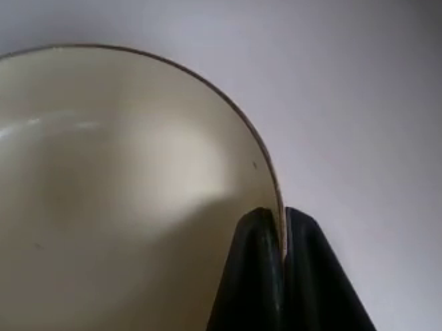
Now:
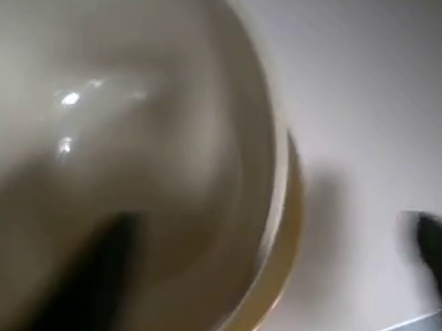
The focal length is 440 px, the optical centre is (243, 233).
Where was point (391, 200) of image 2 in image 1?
[381, 282]
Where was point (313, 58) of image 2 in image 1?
[307, 92]
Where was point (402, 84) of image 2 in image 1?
[408, 146]
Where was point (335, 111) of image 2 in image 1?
[326, 160]
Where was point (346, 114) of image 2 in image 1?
[338, 166]
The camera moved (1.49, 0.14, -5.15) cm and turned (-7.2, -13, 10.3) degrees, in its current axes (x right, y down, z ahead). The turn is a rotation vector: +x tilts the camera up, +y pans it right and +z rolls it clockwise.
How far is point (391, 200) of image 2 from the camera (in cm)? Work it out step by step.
In image 1: (381, 282)
Lens distortion: small
Without the rotation = (381, 282) rotated by (7.2, 13, -10.3) degrees = (503, 191)
Parallax in x = 503 - 391 = 112 px
Pixels from centre = 503 - 243 = 260 px
Depth = (focal length * move right - pixels from centre * move ahead) / parallax = (440 * 1.49 - 260 * (-5.15)) / 112 = (655.6 - (-1339)) / 112 = 1994.6 / 112 = 17.8 cm
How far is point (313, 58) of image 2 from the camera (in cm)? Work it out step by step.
In image 1: (307, 92)
Lens distortion: small
Without the rotation = (307, 92) rotated by (7.2, 13, -10.3) degrees = (385, -2)
Parallax in x = 385 - 313 = 72 px
Pixels from centre = 385 - 243 = 142 px
Depth = (focal length * move right - pixels from centre * move ahead) / parallax = (440 * 1.49 - 142 * (-5.15)) / 72 = (655.6 - (-731.3)) / 72 = 1386.9 / 72 = 19.3 cm
